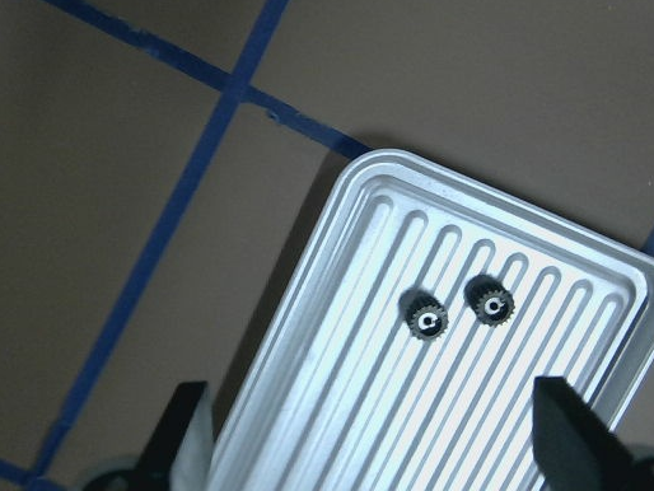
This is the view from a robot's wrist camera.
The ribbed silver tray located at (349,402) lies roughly 171 millimetres from the fingertips.
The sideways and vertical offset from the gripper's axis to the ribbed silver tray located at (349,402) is 1 millimetre right and 77 millimetres down.
